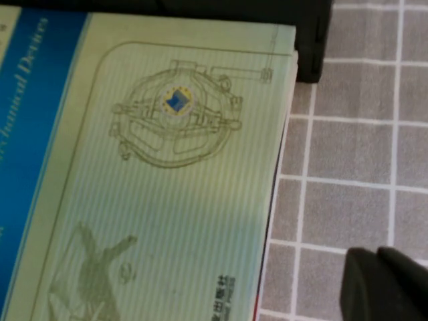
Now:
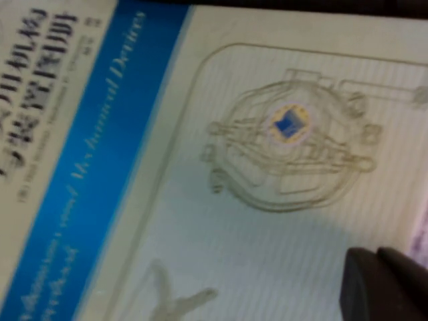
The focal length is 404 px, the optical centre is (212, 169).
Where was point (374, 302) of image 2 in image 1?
on the gripper
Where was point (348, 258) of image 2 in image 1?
on the gripper
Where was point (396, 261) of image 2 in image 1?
on the gripper
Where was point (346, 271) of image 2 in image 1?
on the gripper
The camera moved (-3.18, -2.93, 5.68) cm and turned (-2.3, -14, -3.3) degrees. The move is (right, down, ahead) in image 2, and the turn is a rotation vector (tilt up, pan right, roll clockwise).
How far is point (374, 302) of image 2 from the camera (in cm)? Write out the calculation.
In image 1: it moves with the camera, so can't triangulate
Depth by eye ≈ 8.6 cm
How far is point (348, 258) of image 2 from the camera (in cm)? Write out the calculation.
In image 1: it moves with the camera, so can't triangulate
Depth by eye ≈ 11.4 cm
